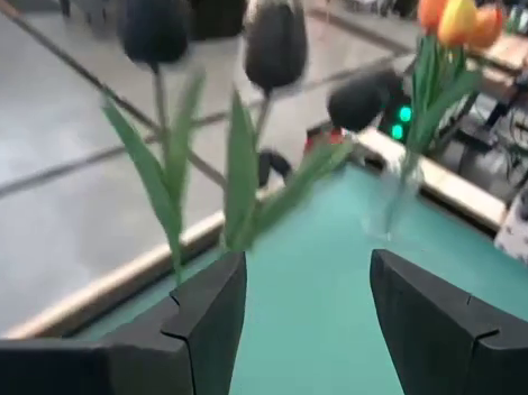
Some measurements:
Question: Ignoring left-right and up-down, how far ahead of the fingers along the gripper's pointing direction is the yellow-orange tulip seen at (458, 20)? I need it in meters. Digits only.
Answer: 0.290

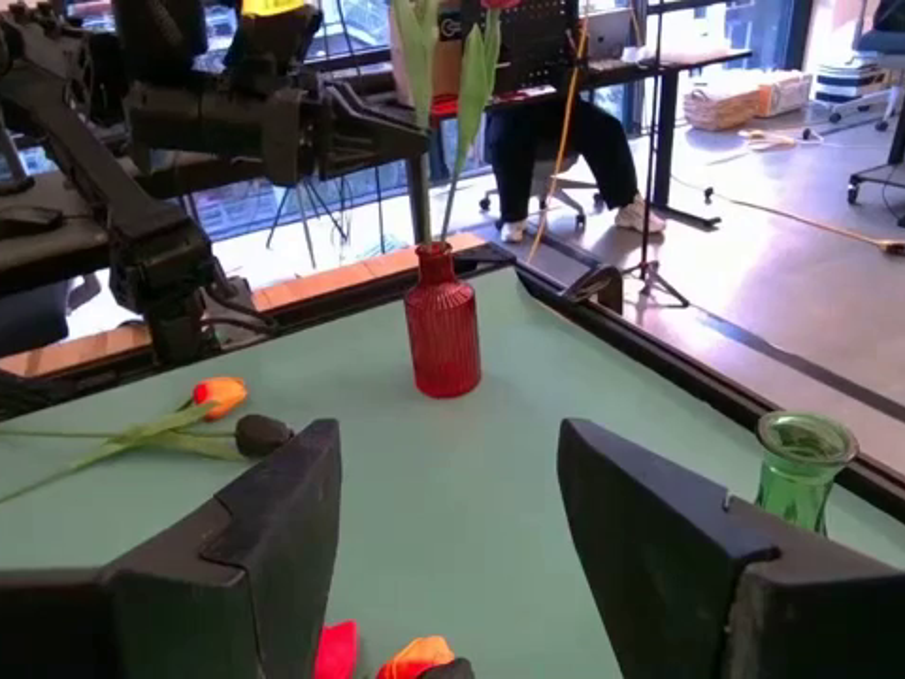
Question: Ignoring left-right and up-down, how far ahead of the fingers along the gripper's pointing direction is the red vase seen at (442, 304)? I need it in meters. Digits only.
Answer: 0.371

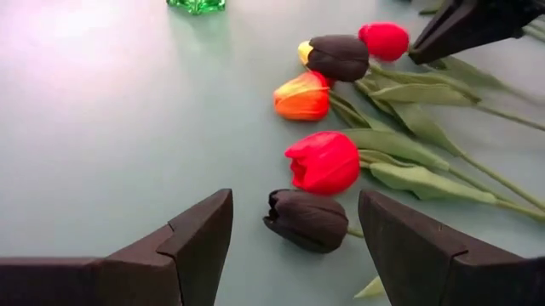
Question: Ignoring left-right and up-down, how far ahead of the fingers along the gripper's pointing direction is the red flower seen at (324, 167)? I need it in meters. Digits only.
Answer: 0.068

